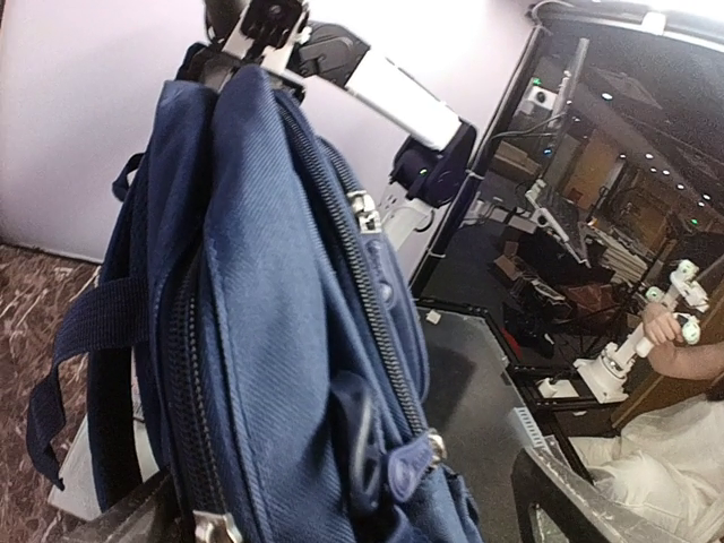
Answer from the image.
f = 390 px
Prompt: How far from the camera would you say the surface at (82, 222) is?
Response: The camera is separated from the surface at (82, 222) by 67.1 cm.

Prompt: what is distance of the surface at (98, 164) to the camera
Response: The range from the camera to the surface at (98, 164) is 61.9 cm.

Prompt: Work out how far the surface at (184, 412) is from the surface at (501, 259).
Response: Between the surface at (184, 412) and the surface at (501, 259), the distance is 372.0 cm.

